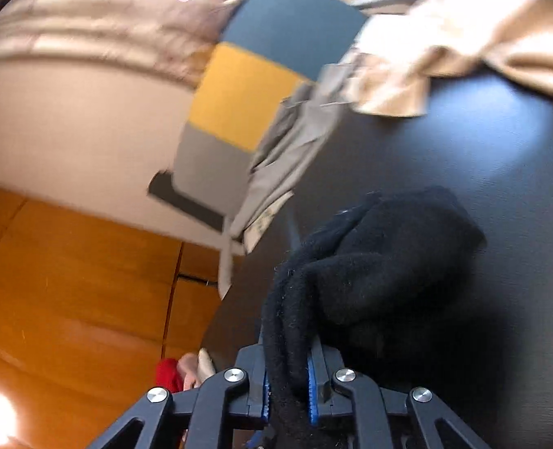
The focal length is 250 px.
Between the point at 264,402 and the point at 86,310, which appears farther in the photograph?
the point at 86,310

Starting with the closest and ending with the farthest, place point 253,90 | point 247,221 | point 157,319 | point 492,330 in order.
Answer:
point 492,330, point 253,90, point 247,221, point 157,319

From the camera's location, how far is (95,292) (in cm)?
110.7

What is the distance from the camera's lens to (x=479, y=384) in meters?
0.110

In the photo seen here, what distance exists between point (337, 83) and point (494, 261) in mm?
669

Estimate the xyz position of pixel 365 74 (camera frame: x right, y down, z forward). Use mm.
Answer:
(144, -259, 354)

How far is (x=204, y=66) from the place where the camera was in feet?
3.064

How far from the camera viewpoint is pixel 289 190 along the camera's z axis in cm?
81.8

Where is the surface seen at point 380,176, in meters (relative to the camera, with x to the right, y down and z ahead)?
(0.130, -0.064, 0.300)

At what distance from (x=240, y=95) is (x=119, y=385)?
1.398m

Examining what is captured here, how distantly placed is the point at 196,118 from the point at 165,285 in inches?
37.94

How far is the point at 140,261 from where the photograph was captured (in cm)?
140.1

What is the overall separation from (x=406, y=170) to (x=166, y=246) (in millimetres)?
1605

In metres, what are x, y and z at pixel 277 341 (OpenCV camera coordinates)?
(0.000, 0.043, 0.087)

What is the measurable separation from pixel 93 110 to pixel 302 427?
1.571 metres

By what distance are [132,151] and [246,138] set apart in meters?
0.745

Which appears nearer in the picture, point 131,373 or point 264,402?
point 264,402

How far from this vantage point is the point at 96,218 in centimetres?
143.0

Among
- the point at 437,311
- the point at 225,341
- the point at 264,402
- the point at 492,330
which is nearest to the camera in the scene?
the point at 264,402

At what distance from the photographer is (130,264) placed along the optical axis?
4.439ft

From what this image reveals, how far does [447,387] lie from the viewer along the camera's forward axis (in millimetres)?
132

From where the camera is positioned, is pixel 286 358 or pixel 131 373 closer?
pixel 286 358

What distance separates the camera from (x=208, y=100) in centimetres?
92.8
